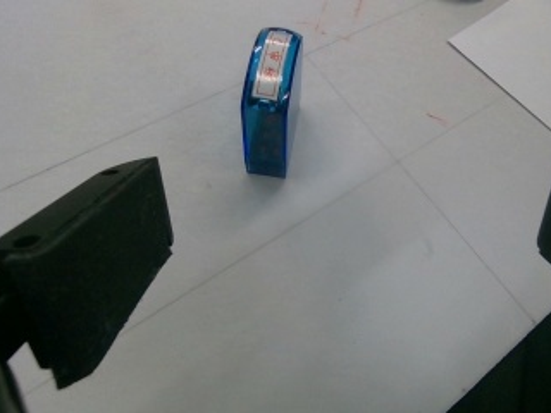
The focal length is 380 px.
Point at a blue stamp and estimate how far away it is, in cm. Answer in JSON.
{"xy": [272, 104], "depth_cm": 14.9}
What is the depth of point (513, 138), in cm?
22.4
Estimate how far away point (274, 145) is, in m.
0.170
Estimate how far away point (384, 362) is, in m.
0.163
